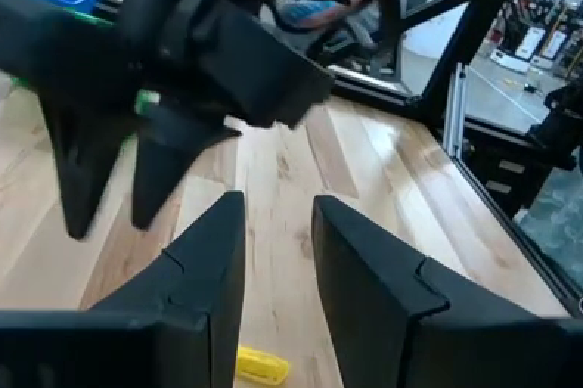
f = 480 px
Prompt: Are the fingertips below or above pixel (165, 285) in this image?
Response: above

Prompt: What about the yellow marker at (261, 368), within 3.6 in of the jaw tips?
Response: nope

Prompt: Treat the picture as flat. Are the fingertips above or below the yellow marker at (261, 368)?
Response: above

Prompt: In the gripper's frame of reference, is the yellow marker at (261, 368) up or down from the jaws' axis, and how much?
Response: 6.2 in down

